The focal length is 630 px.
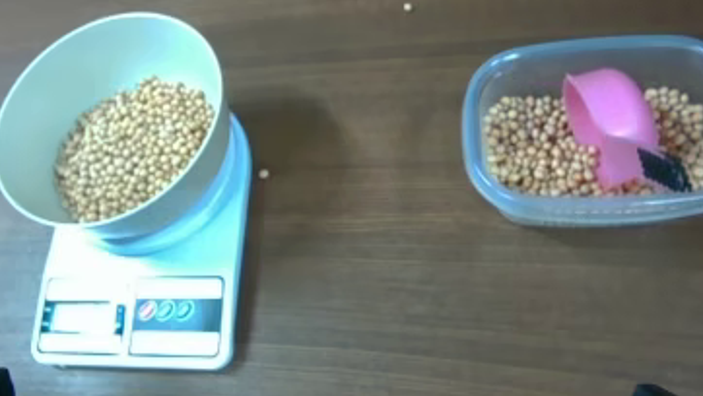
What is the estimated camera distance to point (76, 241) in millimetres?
466

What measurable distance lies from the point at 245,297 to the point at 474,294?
15.9 centimetres

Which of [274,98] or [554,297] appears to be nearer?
[554,297]

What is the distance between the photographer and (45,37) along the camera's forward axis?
59.9 cm

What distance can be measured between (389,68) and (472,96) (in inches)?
4.90

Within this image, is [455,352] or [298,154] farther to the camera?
[298,154]

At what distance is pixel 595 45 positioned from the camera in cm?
40.0

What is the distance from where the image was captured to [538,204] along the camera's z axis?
36.2 cm

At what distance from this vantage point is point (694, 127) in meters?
0.402

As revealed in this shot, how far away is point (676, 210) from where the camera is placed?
0.355 m

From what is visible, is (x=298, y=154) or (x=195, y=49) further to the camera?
(x=298, y=154)

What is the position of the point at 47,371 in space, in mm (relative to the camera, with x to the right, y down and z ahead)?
(-223, 127, 452)

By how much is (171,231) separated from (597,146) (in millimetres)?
289

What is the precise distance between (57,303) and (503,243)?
322 mm

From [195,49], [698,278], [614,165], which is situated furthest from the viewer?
[195,49]

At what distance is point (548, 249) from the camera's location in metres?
0.427

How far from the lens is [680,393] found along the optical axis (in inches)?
14.88

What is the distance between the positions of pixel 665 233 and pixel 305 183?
248 mm

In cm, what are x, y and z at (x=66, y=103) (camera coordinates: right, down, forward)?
(-21.7, -7.2, 46.8)

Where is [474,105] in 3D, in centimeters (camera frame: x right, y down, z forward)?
(7.7, -5.8, 40.1)

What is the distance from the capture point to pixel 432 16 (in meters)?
0.526

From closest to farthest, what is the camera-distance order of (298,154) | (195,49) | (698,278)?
(698,278) → (195,49) → (298,154)

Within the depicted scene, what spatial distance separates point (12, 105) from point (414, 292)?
31.2cm
